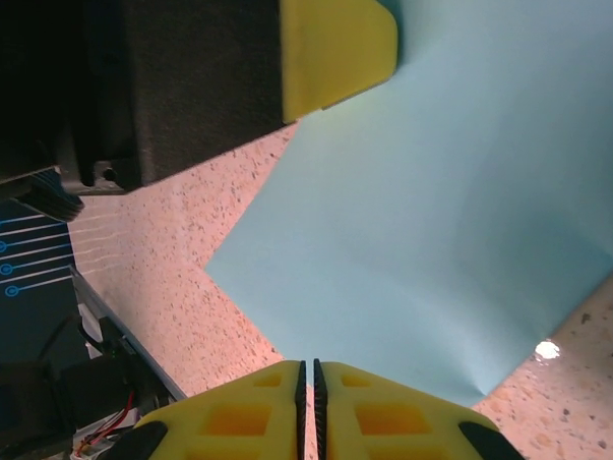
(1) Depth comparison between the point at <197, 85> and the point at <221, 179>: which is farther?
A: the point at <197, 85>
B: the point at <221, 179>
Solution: B: the point at <221, 179>
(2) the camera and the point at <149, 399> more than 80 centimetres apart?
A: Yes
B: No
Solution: B: No
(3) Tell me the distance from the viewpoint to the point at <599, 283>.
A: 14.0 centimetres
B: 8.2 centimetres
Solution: B: 8.2 centimetres
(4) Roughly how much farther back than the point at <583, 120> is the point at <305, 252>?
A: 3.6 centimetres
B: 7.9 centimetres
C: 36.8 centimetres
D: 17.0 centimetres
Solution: B: 7.9 centimetres
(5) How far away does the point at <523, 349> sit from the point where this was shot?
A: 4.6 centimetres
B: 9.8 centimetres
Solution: B: 9.8 centimetres
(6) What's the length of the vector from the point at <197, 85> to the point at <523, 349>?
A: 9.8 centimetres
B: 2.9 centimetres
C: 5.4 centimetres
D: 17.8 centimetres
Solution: A: 9.8 centimetres
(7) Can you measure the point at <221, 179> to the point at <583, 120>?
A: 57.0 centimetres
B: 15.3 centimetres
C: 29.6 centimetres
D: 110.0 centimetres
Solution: B: 15.3 centimetres
